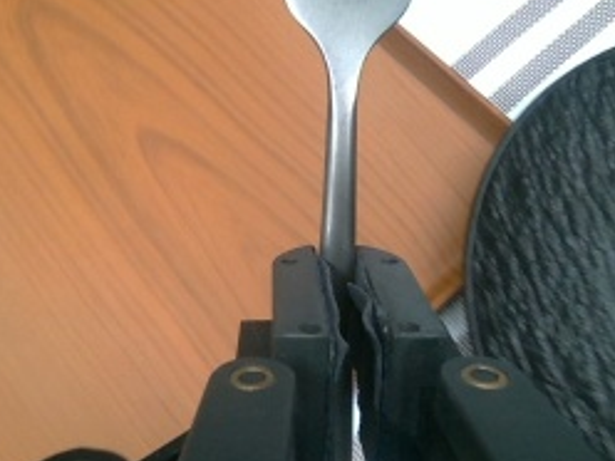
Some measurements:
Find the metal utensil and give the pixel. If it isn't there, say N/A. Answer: [338, 144]
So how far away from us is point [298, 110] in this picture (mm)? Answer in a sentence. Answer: Point [298, 110] has a depth from the camera of 252 mm.
